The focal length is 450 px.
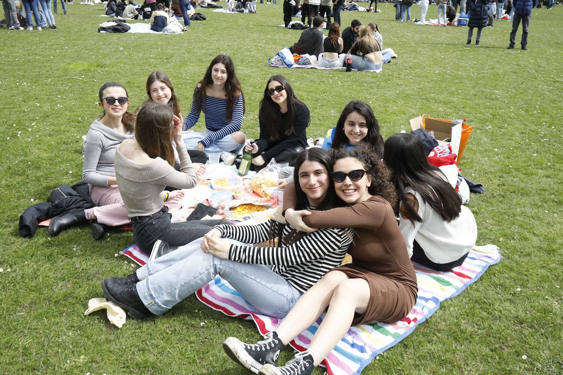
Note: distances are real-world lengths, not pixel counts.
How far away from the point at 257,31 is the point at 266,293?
16.8m

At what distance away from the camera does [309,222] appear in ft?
10.2

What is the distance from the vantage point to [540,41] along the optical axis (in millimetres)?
17609

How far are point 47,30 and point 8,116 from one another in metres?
10.7

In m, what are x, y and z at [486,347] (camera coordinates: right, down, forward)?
(1.47, 1.16, 3.21)

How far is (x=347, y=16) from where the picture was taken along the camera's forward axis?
25922 millimetres

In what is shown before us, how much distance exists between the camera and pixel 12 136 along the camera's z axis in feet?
23.0

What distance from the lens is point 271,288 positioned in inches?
128

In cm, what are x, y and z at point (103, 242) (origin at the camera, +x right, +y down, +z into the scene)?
(-178, 55, 446)

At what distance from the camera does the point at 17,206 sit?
16.5 ft

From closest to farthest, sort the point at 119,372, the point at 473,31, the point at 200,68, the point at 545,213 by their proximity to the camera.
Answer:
the point at 119,372, the point at 545,213, the point at 200,68, the point at 473,31

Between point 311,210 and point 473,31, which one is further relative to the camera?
point 473,31

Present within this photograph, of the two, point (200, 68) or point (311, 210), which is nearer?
point (311, 210)

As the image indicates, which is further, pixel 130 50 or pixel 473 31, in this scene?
pixel 473 31

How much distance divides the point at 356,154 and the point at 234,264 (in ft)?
3.92

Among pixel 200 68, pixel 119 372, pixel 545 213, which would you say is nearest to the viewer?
pixel 119 372

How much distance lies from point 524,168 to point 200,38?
1302 centimetres

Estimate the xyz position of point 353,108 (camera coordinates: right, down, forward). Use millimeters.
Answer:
(756, -834, 4688)

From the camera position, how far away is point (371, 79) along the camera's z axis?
1138cm

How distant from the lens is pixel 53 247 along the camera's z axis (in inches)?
170

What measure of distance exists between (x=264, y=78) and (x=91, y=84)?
4.04 meters

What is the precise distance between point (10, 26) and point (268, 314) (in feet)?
58.9

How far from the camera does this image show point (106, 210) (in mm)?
4547
